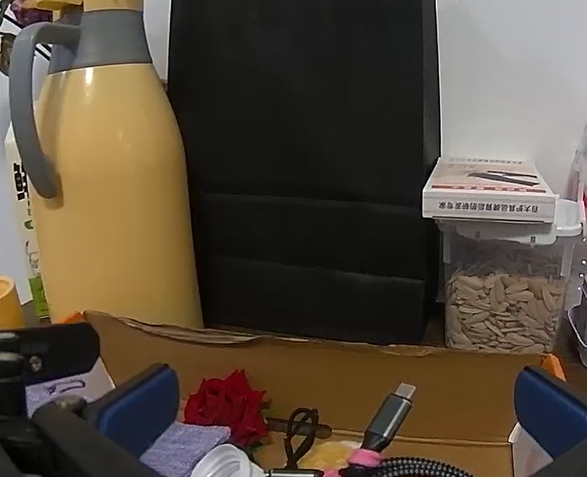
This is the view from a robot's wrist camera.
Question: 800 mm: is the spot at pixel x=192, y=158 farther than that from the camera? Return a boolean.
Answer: false

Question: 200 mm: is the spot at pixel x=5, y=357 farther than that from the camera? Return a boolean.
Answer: false

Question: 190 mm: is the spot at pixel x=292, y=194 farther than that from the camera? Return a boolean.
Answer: true

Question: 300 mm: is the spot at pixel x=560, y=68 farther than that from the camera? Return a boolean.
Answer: true

